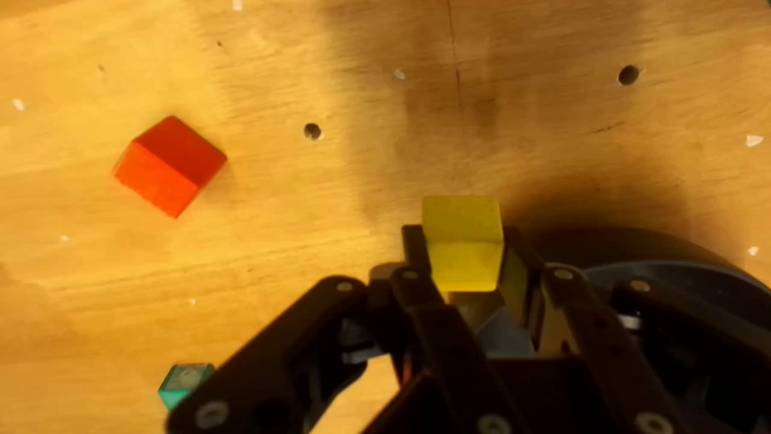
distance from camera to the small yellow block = 163 mm
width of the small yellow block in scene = 27 mm
